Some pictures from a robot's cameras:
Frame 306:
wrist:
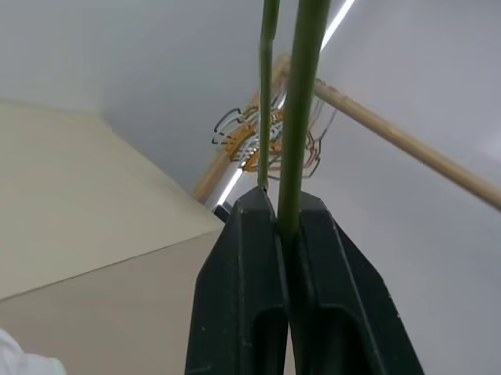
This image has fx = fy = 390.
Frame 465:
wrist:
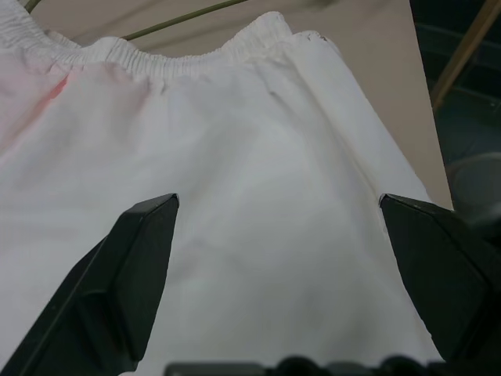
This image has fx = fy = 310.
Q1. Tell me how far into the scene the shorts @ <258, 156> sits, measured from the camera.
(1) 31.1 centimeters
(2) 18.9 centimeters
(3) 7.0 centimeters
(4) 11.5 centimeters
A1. (2)

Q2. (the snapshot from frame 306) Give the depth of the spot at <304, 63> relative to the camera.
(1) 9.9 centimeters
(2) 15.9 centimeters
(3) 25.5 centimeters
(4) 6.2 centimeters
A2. (4)

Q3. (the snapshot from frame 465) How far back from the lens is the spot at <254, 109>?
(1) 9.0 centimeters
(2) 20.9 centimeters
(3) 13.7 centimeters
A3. (2)

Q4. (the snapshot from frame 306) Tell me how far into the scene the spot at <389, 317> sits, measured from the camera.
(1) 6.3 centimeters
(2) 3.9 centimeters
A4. (1)

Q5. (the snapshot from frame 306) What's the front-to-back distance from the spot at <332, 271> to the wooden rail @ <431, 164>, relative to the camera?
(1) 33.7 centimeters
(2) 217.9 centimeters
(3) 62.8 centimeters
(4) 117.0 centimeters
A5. (3)

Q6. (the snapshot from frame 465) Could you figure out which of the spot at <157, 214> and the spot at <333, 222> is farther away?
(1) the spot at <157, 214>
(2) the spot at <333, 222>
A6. (2)

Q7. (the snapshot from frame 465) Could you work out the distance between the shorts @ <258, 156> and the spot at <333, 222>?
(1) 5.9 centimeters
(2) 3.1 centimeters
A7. (1)

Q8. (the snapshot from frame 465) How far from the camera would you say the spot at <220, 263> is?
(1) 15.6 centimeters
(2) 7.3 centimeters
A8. (1)

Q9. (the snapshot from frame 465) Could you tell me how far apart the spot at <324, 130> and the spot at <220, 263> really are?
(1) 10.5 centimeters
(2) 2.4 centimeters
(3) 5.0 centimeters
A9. (1)

